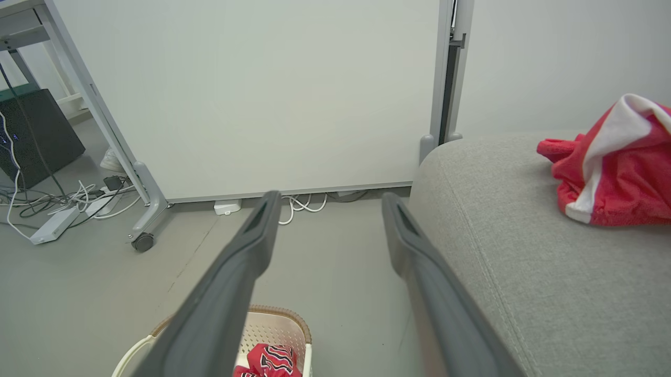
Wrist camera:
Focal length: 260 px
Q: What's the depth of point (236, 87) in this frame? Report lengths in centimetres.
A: 69.7
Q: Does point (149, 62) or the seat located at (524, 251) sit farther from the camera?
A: point (149, 62)
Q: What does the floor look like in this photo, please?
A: It is a plain, smooth grey floor.
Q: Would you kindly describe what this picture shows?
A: Two gripper fingers reach into a view of a room with a grey upholstered piece of furniture holding a red and white cloth item, a light-coloured basket with a red patterned item inside, a large white panel, and cables on the floor at the left.
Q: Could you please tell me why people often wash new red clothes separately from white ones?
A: The red dye can run in the wash and tint the white clothes pink.
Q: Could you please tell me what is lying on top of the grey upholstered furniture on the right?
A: A crumpled red and white cloth item is lying on it.
